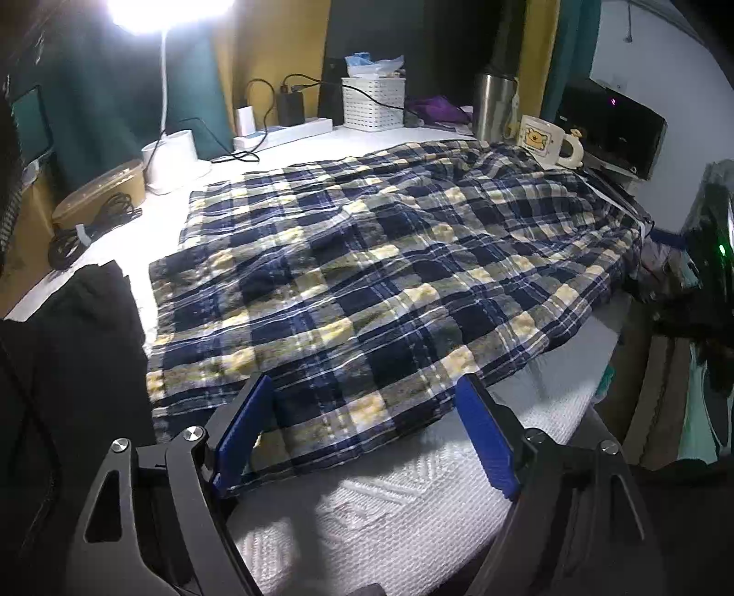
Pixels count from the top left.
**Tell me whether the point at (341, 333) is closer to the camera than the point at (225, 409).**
no

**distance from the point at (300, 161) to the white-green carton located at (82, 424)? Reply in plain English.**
I can't answer that: there isn't a white-green carton in the photo.

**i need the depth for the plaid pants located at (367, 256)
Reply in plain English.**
Roughly 16.8 centimetres.

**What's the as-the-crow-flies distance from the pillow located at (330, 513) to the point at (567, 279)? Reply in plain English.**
I can't spot any pillow.

